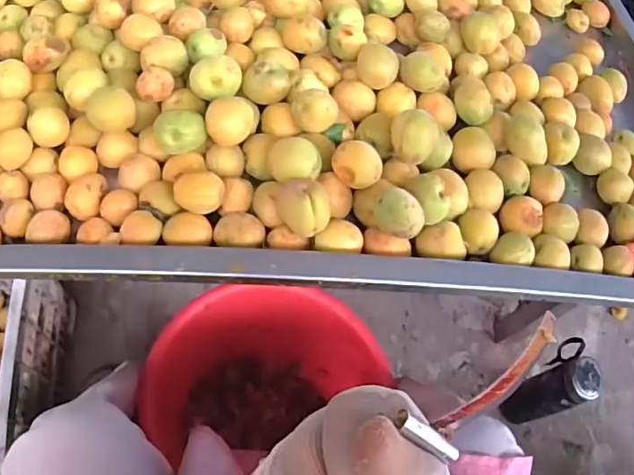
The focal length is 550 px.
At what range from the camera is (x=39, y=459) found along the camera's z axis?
0.334m

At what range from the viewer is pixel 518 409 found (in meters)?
0.854

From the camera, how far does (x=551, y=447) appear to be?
0.881 meters

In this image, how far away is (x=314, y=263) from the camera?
1.531ft

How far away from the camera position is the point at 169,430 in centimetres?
60.6

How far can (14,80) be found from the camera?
48.6 centimetres

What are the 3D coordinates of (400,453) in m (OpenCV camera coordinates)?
(0.033, 0.076, 0.188)

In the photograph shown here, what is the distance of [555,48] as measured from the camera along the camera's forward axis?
77.8 centimetres

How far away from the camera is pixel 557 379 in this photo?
2.428ft

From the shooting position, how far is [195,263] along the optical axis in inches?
17.44
